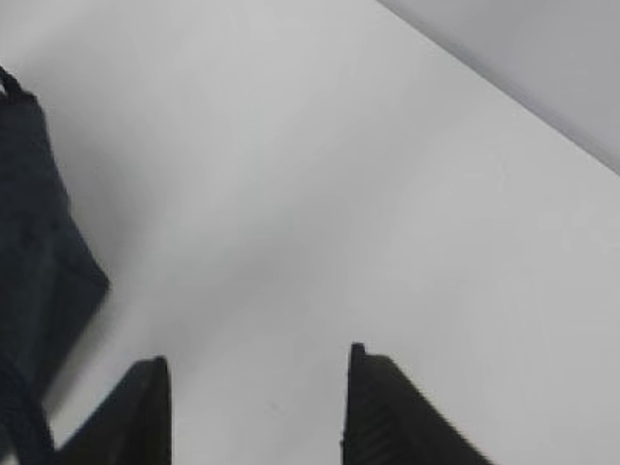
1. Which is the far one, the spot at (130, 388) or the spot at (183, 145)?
spot at (183, 145)
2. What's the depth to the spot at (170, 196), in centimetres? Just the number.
40.9
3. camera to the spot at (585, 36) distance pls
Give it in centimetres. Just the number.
42.1
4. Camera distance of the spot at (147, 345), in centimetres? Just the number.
37.8
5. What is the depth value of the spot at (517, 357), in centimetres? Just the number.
41.9
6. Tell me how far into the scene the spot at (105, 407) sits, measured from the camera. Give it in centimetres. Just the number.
9.8
